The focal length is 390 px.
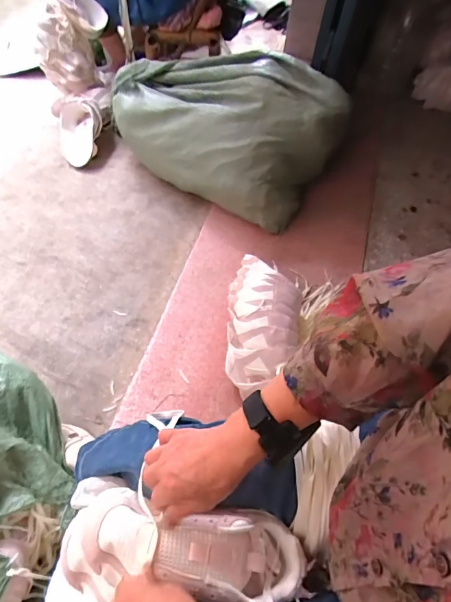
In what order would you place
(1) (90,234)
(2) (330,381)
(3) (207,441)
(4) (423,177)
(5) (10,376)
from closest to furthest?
(2) (330,381)
(3) (207,441)
(5) (10,376)
(1) (90,234)
(4) (423,177)

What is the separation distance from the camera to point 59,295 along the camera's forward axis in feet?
3.576

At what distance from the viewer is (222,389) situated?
0.963 metres

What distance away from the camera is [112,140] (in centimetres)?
150.9

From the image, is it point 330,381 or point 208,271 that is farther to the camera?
point 208,271

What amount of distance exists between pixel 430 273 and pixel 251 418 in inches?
7.80

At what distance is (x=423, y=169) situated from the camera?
4.610 feet

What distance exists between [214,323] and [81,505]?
581mm

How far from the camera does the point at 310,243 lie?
4.290ft

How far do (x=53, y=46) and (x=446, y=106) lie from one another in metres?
1.584

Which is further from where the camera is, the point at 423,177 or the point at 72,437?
the point at 423,177

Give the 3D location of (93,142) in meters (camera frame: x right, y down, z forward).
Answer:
(-0.469, -0.563, 1.385)

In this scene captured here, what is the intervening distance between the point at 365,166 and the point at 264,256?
50.8 centimetres

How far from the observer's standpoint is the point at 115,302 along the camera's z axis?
1.089 meters

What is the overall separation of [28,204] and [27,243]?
0.182m

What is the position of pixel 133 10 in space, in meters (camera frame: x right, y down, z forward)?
(-0.335, -1.062, 1.427)

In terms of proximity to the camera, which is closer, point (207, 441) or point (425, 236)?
point (207, 441)

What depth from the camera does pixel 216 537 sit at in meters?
0.404

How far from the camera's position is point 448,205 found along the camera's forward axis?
137.6 cm

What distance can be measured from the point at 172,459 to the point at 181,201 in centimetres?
106.2

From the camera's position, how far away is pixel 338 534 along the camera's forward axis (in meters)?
0.359

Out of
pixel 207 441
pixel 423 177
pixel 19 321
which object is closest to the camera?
pixel 207 441

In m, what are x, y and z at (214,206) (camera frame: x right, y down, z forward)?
(-0.034, -0.304, 1.260)
